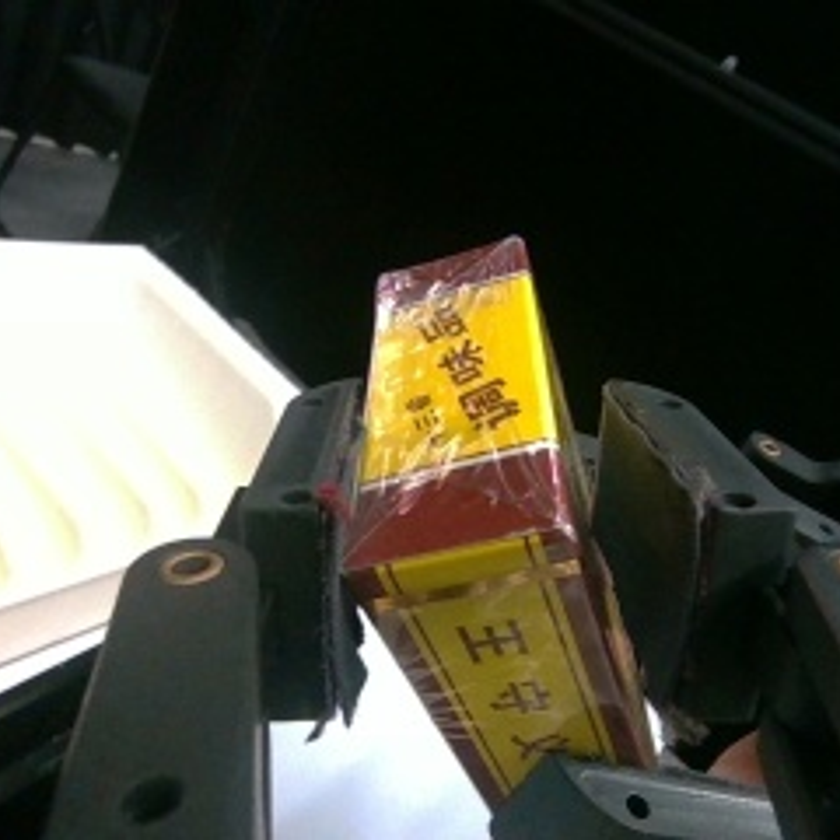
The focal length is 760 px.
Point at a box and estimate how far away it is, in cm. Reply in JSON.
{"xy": [477, 575], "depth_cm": 7.7}
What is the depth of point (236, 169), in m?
1.46
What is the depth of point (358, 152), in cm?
132.8
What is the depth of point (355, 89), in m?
1.31
